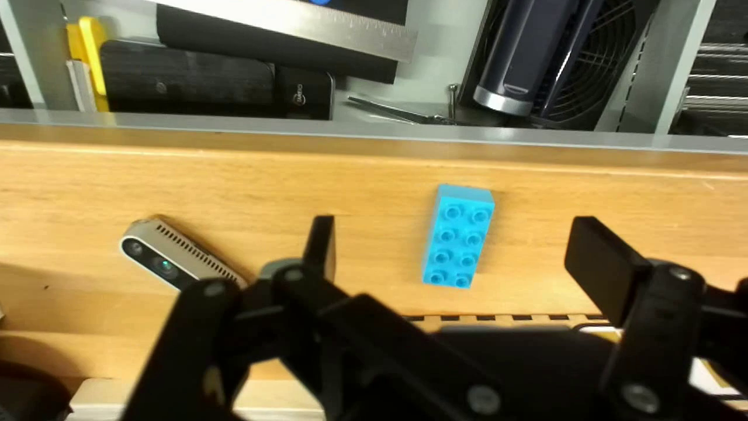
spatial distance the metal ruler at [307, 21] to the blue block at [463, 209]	19 cm
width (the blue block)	3 cm
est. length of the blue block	7 cm
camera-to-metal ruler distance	33 cm
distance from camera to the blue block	25 cm
